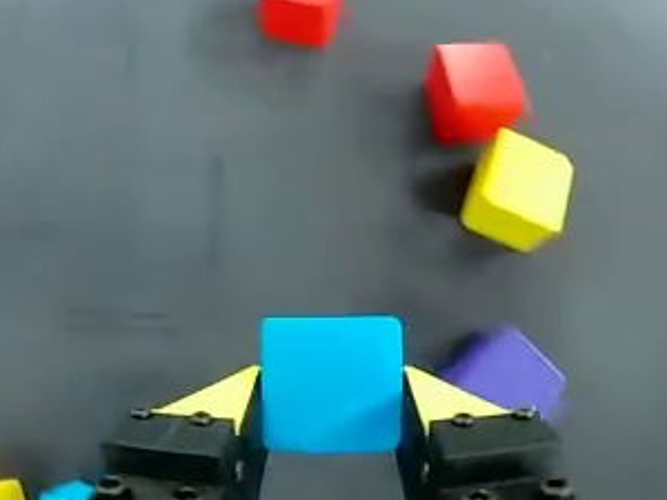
I'd like the distance from the camera to the purple cube located at (x=508, y=372). Use a full sentence.
From where the picture was taken, the purple cube located at (x=508, y=372) is about 5.5 inches away.
Depth reading at the yellow cube located at (x=516, y=192)? Use a full sentence.
Along the camera's viewing axis, the yellow cube located at (x=516, y=192) is 6.1 inches out.
So is the spot at (x=185, y=414) further from the camera than 1 inch, would you say? Write 1 for yes and 0 for no.
1
Let me know the depth of the spot at (x=614, y=145). Use a full sentence.
Seen from the camera, the spot at (x=614, y=145) lies at a depth of 7.7 inches.
